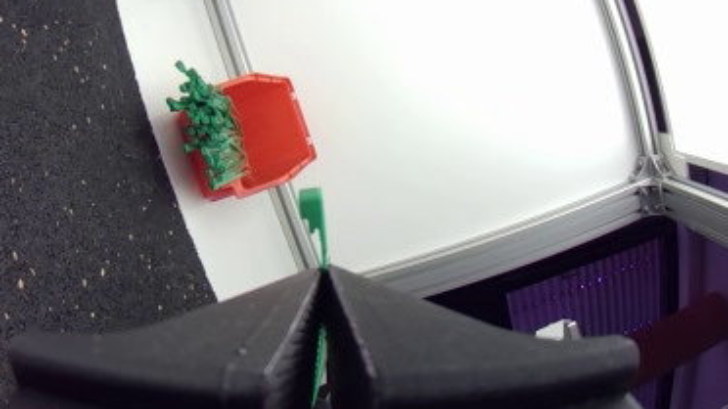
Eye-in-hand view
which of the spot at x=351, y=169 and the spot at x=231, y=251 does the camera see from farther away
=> the spot at x=351, y=169
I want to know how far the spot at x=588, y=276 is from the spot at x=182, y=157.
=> 274.6 centimetres
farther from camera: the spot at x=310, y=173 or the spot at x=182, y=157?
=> the spot at x=310, y=173
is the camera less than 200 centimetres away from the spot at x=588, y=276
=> no
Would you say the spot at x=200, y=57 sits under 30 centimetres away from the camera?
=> no
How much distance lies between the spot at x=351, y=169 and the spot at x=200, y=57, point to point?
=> 35.3 centimetres
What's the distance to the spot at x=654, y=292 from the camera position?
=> 261.7 centimetres
